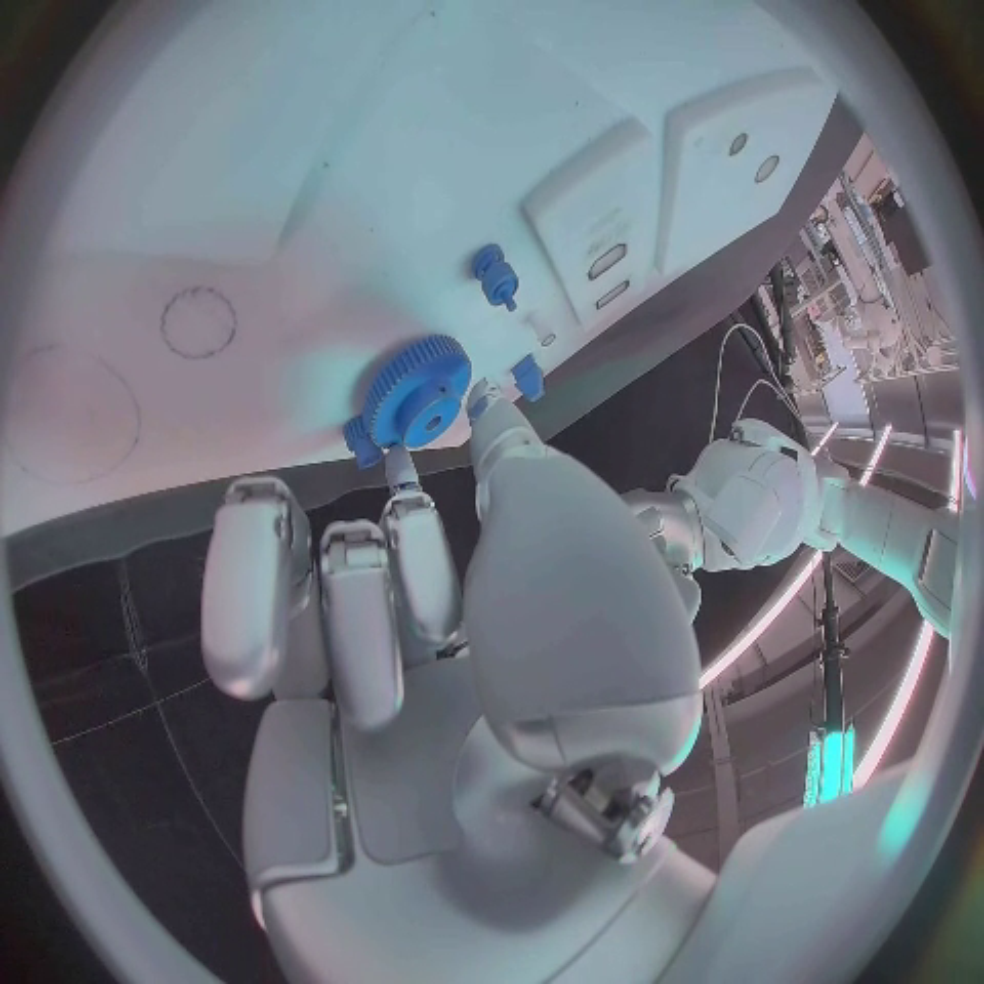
[INFO] object width the blue gear @ x=415, y=398: 6 cm
